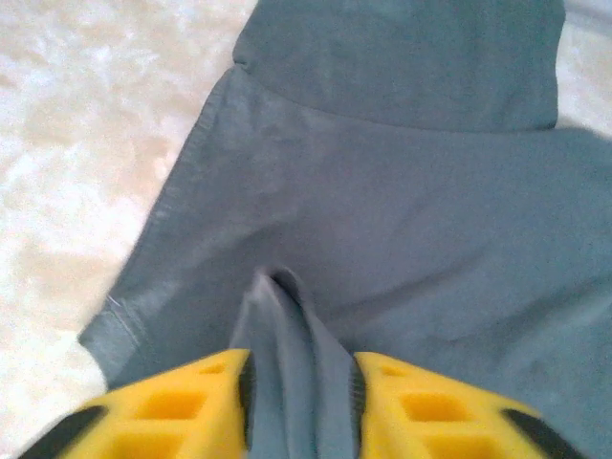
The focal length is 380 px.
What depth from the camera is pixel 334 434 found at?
200 mm

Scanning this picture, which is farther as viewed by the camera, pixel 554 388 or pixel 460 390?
pixel 554 388

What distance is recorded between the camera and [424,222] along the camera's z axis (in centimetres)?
24.1

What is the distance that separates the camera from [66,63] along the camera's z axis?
23.0 cm

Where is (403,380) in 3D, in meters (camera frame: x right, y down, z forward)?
(0.021, 0.029, 0.075)

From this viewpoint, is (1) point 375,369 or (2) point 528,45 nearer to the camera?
(1) point 375,369

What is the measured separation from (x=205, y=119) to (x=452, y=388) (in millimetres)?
211

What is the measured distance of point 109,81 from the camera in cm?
23.1

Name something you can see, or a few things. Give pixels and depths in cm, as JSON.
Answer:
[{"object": "cloth", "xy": [292, 354], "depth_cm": 20.5}]

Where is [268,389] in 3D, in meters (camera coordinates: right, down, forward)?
(-0.017, 0.085, 0.203)

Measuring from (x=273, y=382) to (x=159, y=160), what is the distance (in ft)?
0.480

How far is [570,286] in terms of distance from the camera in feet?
0.809

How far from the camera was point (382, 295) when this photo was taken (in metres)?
0.231

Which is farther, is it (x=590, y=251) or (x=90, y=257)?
(x=590, y=251)

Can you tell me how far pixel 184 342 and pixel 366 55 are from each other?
8.58 inches

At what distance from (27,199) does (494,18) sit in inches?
13.18

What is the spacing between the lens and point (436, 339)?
231 millimetres

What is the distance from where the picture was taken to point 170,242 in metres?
0.221
